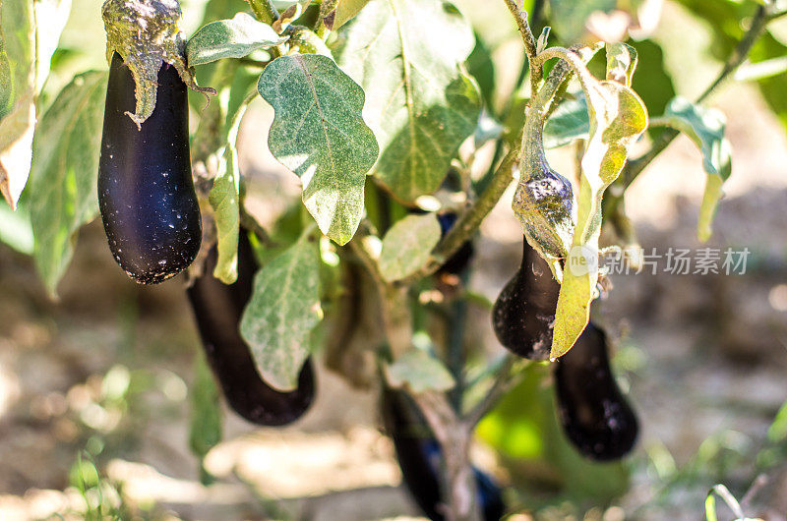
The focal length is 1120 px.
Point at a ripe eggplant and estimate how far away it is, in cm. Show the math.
Position in the image: (148, 179)
Opposite edges: (116, 53), (155, 283)
Apparent span = √((155 - 116)² + (283 - 53)²) = 233 px
Physical span ≈ 15.9 cm
Depth = focal length · physical span / apparent span = 1120 · 15.9 / 233 = 76.4 cm
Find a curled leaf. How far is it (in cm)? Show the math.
Position in the image: (597, 174)
Opposite edges: (562, 354), (615, 62)
Apparent span = √((615 - 562)² + (354 - 62)²) = 297 px
Physical span ≈ 18.5 cm
Depth = focal length · physical span / apparent span = 1120 · 18.5 / 297 = 69.8 cm
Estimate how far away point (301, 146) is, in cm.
73.3
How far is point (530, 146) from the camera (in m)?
0.733
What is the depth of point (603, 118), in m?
0.700
